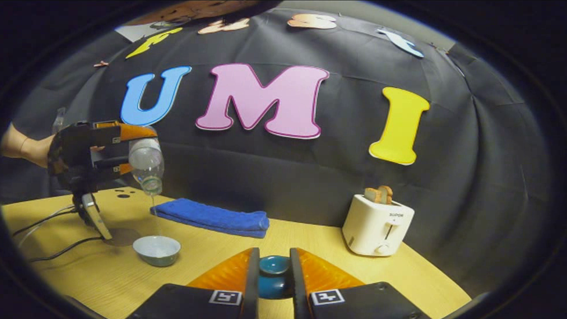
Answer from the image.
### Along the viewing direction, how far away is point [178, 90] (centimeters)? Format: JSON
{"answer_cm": 57.1}

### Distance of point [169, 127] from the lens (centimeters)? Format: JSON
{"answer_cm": 57.3}

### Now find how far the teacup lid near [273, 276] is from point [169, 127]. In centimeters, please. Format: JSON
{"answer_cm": 66.5}

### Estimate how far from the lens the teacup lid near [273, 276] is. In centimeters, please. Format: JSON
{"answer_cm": 9.9}

